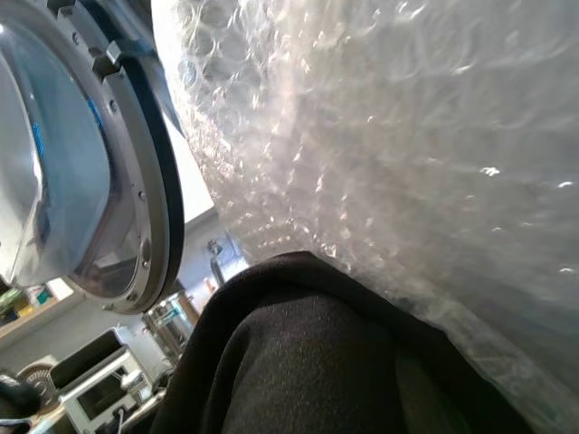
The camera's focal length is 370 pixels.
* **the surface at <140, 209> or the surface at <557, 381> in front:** the surface at <557, 381>
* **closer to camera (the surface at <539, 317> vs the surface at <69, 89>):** the surface at <539, 317>
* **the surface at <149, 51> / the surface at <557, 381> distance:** 35.7 cm
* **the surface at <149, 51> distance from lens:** 32.6 cm
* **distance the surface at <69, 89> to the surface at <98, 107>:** 3.0 cm
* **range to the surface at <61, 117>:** 34.9 cm
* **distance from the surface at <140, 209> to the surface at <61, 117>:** 11.3 cm
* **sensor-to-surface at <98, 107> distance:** 34.3 cm
